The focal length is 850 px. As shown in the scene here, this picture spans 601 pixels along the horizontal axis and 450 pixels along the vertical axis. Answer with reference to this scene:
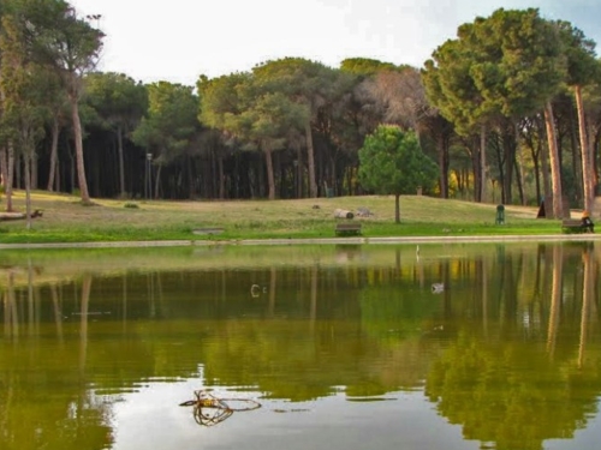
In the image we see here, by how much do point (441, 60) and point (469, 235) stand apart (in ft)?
57.4

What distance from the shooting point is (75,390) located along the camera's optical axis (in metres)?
9.52

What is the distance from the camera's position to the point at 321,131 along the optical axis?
2903 inches

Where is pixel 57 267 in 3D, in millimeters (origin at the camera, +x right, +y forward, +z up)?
(-7596, 26598, -1313)

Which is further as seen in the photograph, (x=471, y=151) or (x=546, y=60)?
(x=471, y=151)

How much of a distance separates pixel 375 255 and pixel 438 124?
38.4 metres

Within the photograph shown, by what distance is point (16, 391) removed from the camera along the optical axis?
9537mm

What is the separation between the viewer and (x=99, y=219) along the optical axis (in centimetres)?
4549

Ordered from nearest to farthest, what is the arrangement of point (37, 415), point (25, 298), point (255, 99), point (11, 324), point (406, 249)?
point (37, 415), point (11, 324), point (25, 298), point (406, 249), point (255, 99)

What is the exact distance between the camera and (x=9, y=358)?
11528 mm

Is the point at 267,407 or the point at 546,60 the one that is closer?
the point at 267,407

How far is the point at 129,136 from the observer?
239ft

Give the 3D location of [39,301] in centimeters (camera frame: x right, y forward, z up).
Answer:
(-541, 1763, -159)

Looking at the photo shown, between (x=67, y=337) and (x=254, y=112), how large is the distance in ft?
171

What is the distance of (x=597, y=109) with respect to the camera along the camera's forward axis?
58348 millimetres

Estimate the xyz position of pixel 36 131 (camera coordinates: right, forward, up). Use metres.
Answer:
(-13.64, 44.07, 4.85)

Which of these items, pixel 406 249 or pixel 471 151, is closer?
pixel 406 249

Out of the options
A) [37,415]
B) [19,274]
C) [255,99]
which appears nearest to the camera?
[37,415]

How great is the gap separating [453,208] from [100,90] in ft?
115

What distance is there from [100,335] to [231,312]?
2.99 meters

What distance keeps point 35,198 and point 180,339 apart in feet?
138

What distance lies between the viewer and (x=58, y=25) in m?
47.7

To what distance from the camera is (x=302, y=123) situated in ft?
212
